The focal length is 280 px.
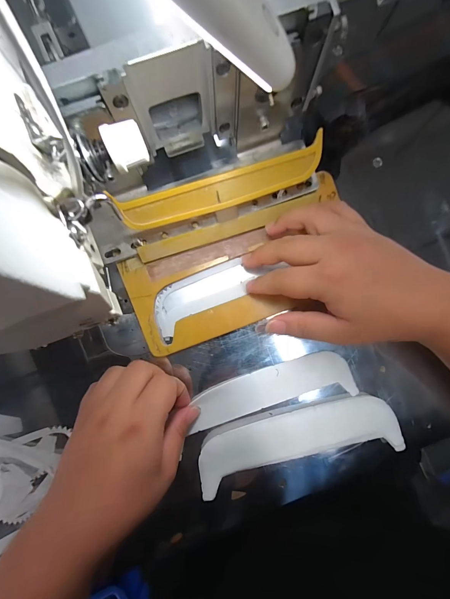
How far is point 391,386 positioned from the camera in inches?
10.68

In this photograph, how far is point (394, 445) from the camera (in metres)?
0.251

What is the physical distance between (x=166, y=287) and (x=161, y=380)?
94 mm

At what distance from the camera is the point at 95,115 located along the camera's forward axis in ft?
0.655

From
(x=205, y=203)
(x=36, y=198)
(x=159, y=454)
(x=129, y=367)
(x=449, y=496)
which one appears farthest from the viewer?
(x=449, y=496)

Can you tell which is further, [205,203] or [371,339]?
[205,203]

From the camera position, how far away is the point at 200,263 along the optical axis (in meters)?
0.287

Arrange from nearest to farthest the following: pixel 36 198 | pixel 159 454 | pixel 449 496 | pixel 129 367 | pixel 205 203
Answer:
pixel 36 198 < pixel 159 454 < pixel 129 367 < pixel 205 203 < pixel 449 496

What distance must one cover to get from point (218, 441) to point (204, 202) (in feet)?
0.721

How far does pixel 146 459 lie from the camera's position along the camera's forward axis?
19.5 centimetres

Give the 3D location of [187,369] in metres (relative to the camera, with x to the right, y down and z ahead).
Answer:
(-0.040, 0.079, 0.304)

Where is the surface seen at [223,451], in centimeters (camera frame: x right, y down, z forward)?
(-0.1, 14.7, 25.2)

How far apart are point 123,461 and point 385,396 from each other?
0.824ft

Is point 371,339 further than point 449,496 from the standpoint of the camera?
No

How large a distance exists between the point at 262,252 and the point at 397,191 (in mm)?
167

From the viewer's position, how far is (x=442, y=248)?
0.289 metres

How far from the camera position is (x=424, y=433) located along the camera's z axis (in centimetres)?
26.8

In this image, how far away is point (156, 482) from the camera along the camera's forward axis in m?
0.199

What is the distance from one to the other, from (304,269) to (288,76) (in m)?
0.123

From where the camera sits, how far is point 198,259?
287 mm

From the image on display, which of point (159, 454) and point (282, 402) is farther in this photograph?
point (282, 402)

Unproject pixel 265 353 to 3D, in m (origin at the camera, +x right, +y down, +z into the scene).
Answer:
(0.041, 0.056, 0.278)

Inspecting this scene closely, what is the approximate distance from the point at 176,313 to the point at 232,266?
0.237 ft
